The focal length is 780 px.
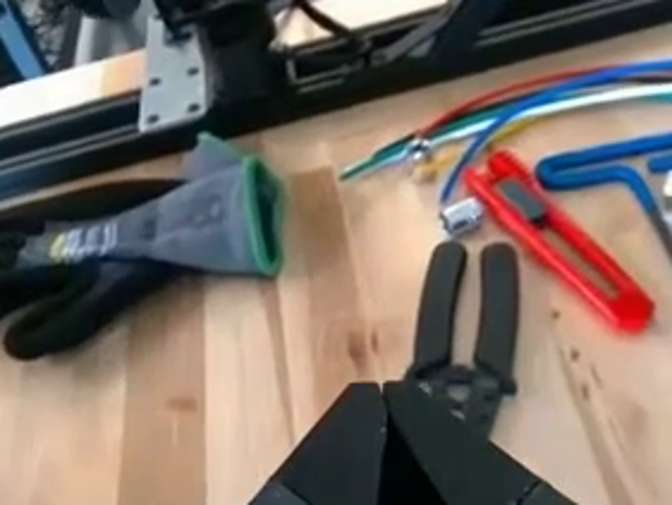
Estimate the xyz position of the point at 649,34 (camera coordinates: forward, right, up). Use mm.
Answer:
(533, 211, 147)

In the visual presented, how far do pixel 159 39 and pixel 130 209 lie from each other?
0.22 metres

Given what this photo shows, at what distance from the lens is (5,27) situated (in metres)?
1.79

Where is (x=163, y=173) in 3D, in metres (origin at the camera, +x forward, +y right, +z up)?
(0.535, -0.119, 0.054)

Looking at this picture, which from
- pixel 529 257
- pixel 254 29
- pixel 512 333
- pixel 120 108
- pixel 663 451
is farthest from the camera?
pixel 120 108

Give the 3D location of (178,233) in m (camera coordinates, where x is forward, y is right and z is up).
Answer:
(0.448, -0.092, 0.011)

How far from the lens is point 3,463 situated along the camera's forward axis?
0.38 m

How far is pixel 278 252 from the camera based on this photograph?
1.463 feet

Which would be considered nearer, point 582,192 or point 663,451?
point 663,451

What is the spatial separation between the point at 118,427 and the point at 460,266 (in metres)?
0.19

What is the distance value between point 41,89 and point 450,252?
1.410 feet

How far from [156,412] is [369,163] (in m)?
0.20

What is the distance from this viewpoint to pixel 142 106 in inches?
22.38

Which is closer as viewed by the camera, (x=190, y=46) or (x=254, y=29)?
(x=254, y=29)

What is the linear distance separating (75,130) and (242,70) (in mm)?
145

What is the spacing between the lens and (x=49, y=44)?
2.11 m

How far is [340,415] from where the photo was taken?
92 millimetres

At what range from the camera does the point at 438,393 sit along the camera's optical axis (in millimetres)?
347

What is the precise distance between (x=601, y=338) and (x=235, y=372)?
7.07 inches

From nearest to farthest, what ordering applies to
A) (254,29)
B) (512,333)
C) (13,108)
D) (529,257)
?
(512,333) → (529,257) → (254,29) → (13,108)

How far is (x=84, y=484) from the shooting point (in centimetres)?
36.3

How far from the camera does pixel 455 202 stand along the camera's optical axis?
0.45 meters

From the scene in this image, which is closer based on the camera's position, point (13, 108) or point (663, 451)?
point (663, 451)
